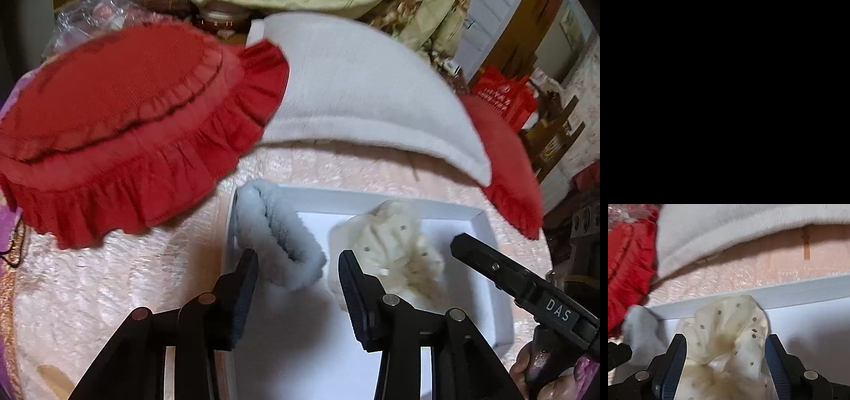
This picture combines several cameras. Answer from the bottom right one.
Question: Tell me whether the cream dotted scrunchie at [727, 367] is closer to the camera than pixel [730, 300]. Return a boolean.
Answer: true

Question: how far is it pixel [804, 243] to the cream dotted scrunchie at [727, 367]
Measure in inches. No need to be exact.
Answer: 7 in

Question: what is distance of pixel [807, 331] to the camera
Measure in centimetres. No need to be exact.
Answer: 16 cm

